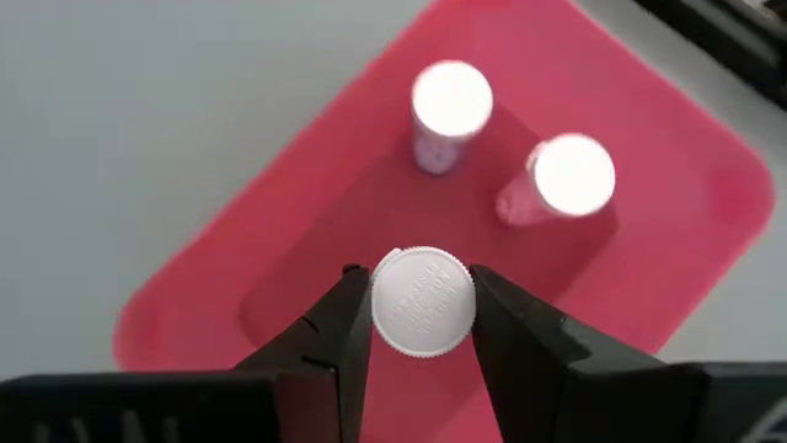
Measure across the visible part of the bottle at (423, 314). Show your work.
Actual size: about 2.9 cm
Opposite edges: (423, 246), (423, 357)
Apparent size = 357 - 246 = 111 px
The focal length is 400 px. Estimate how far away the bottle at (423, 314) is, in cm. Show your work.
Distance from the camera = focal length * actual size / apparent size = 400 * 2.9 / 111 = 10.5 cm
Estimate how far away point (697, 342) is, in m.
0.187
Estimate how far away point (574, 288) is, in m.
0.191
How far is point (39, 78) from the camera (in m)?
0.208
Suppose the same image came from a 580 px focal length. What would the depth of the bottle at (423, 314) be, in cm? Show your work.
Distance from the camera = focal length * actual size / apparent size = 580 * 2.9 / 111 = 15.2 cm
